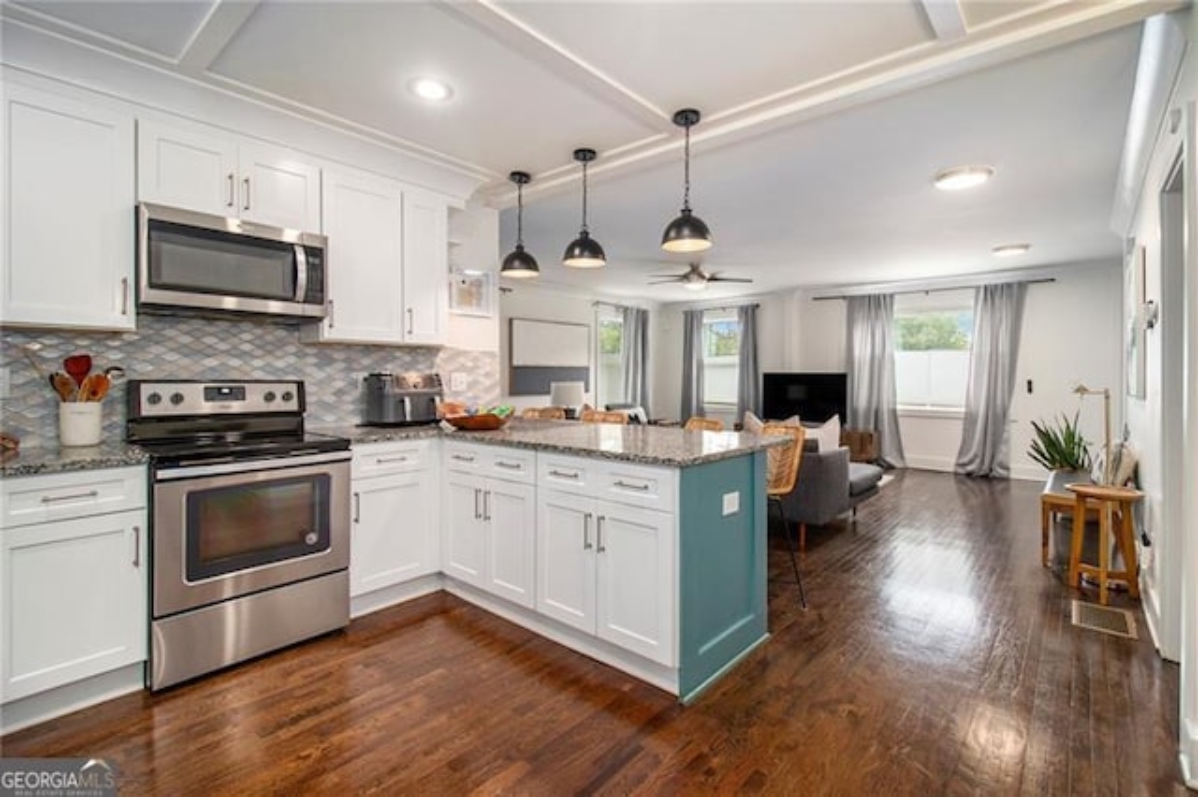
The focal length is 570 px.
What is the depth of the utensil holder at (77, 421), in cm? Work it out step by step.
Endpoints: (80, 401), (80, 446)
True size ≈ 19.1 cm
Size in the image = 446 - 401 = 45 px
Depth = focal length · true size / size in the image = 570 · 19.1 / 45 = 241.9 cm
